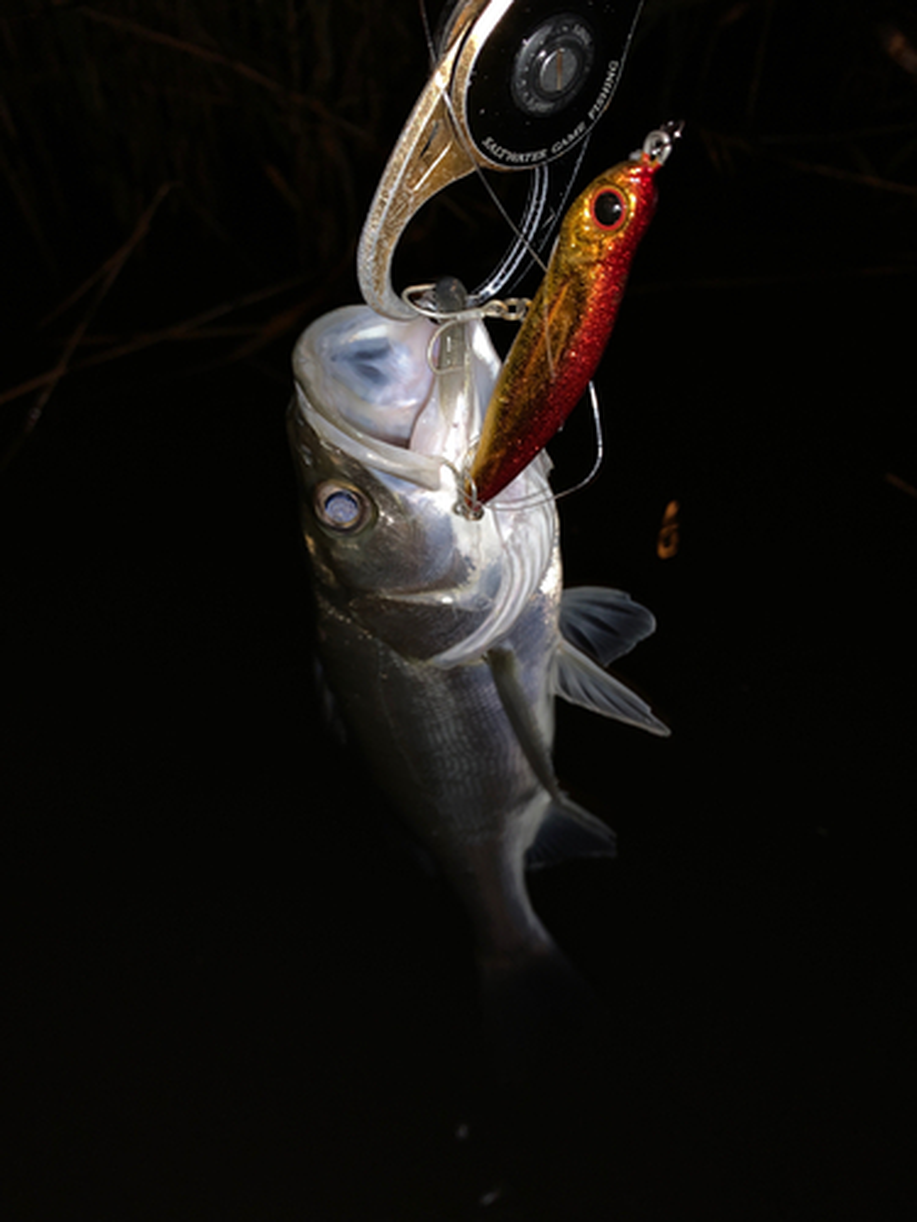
- Depth reading at the silver fish? Reply in plain English.
- The depth is 13.9 inches.
- Depth reading at the fishing lure at column 568, row 321? Reply in plain English.
- The depth is 9.0 inches.
- What is the length of the fishing lure at column 568, row 321 at its widest or tallest, whichever is longer? Reply in plain English.
- Roughly 3.7 inches at its longest.
